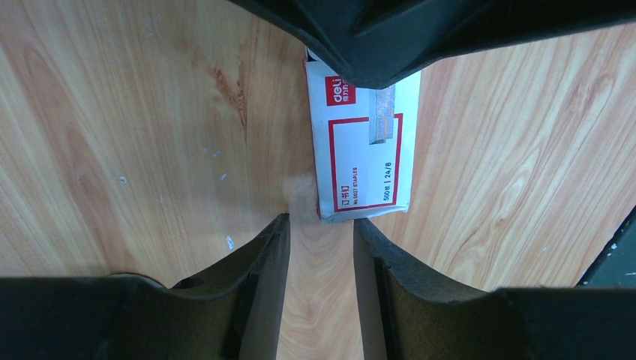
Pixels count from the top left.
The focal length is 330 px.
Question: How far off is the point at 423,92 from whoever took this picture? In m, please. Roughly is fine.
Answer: 0.12m

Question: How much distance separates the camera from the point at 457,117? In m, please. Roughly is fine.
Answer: 0.13m

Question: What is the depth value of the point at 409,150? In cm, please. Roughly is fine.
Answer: 13cm

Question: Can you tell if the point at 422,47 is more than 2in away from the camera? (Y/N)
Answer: Y

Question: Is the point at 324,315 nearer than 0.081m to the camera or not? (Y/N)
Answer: N

